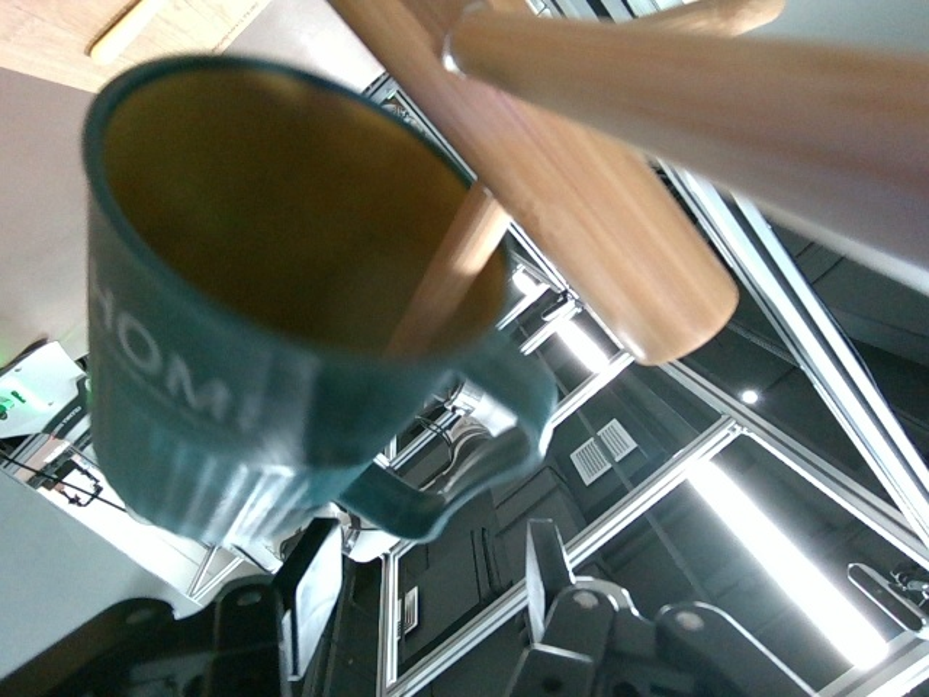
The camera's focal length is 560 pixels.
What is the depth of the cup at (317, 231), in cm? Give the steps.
Real span ≈ 10.0 cm
Opposite edges: (313, 78), (325, 503)
Apparent span = √((325 - 313)² + (503 - 78)²) = 425 px
Distance = focal length · real span / apparent span = 560 · 10.0 / 425 = 13.2 cm
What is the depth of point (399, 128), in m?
0.13
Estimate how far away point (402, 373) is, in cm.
11.0
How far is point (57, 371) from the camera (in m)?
1.03
